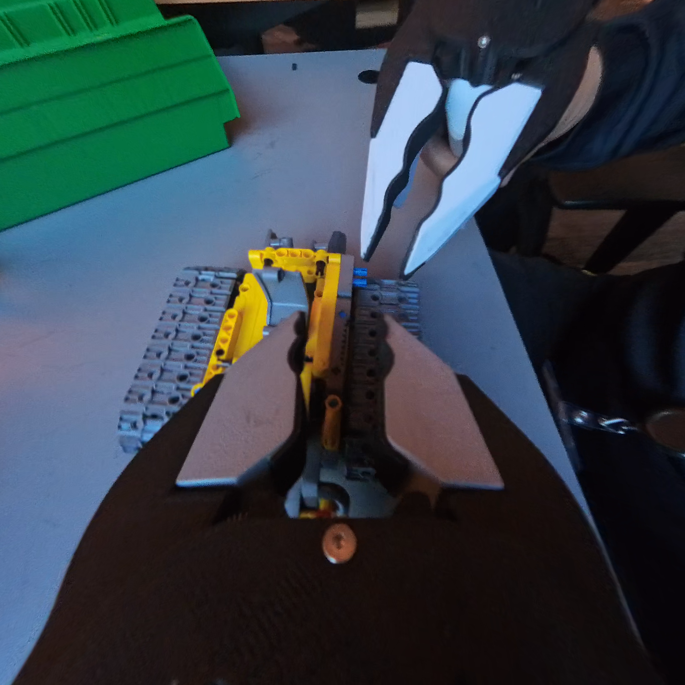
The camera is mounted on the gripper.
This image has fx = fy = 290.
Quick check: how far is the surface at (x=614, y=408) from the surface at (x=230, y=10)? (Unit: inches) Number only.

25.2

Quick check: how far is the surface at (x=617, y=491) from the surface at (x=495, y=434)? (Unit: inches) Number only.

9.8

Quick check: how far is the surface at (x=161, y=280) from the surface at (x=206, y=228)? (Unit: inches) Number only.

2.5

